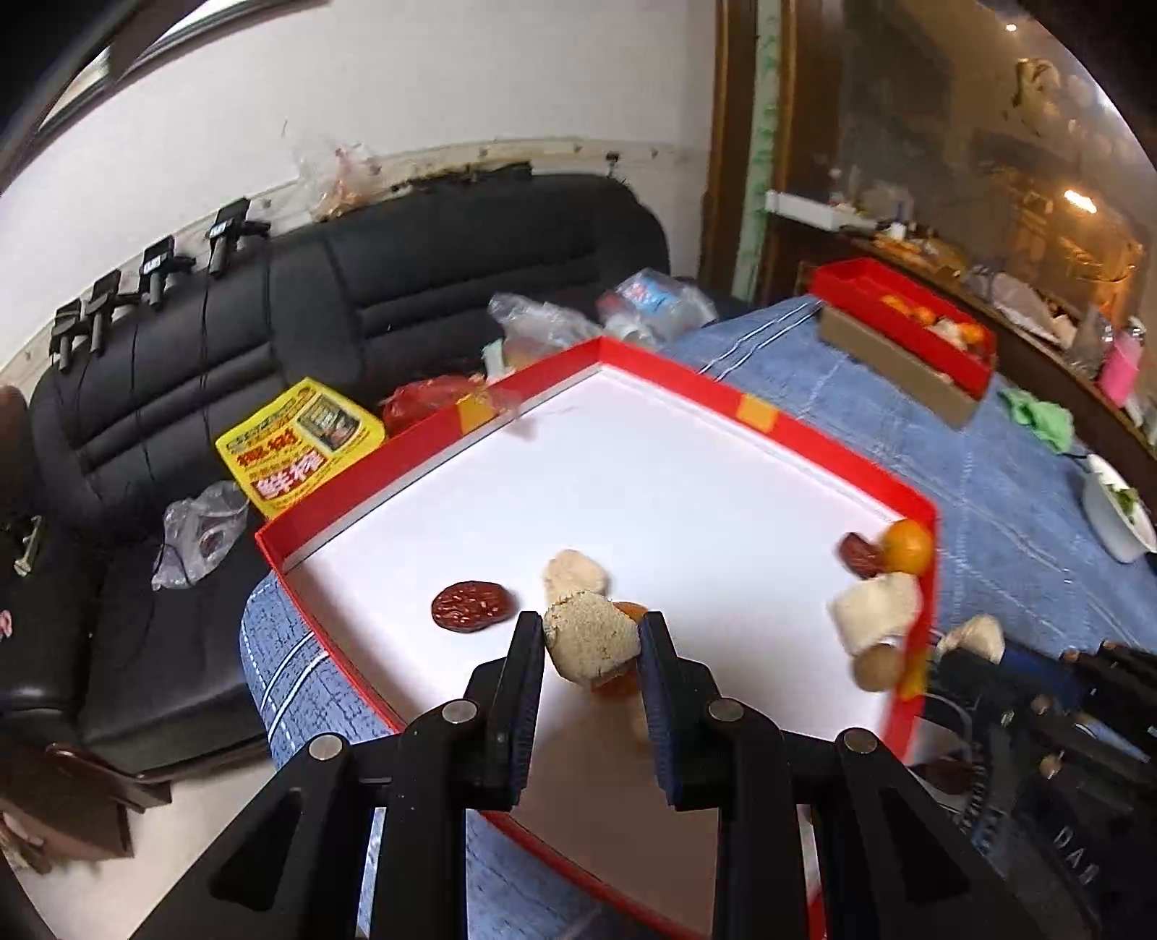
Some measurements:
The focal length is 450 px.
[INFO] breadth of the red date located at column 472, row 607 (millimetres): 20
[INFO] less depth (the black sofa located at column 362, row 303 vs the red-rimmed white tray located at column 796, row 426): red-rimmed white tray
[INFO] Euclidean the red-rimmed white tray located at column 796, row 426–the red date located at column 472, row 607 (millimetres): 220
